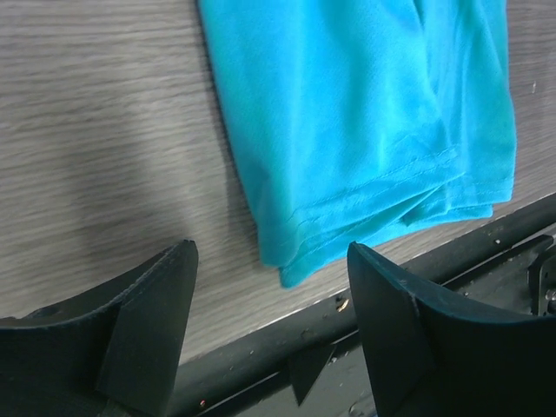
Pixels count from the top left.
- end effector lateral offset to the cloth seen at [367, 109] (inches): 2 right
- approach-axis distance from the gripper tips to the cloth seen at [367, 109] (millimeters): 65
